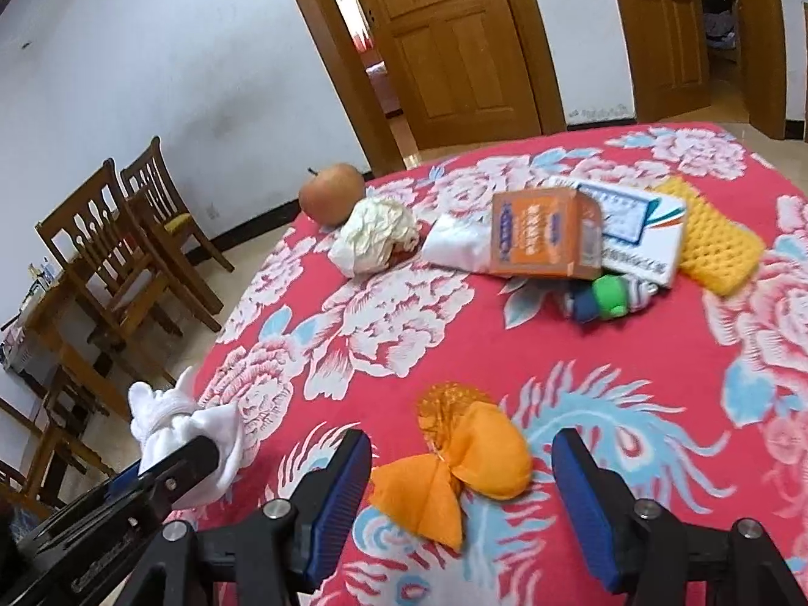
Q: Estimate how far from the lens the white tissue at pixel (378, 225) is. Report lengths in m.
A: 0.255 m
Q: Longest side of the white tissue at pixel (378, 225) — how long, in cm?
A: 6.7 cm
